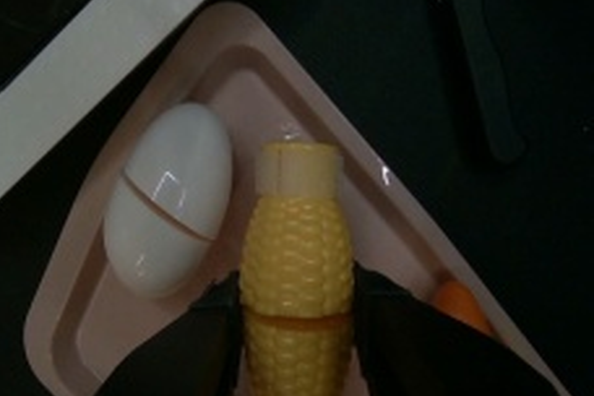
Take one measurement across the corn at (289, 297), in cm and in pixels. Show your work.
Actual size: about 3.3 cm
Opposite edges: (243, 297), (350, 297)
Size in the image = 350 - 243 = 107 px
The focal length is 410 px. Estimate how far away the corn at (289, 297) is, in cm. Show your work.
Distance = focal length * actual size / size in the image = 410 * 3.3 / 107 = 12.6 cm
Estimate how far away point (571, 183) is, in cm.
17.3
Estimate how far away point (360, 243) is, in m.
0.177
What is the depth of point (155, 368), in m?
0.084
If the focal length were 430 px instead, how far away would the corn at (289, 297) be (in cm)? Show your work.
Distance = focal length * actual size / size in the image = 430 * 3.3 / 107 = 13.3 cm
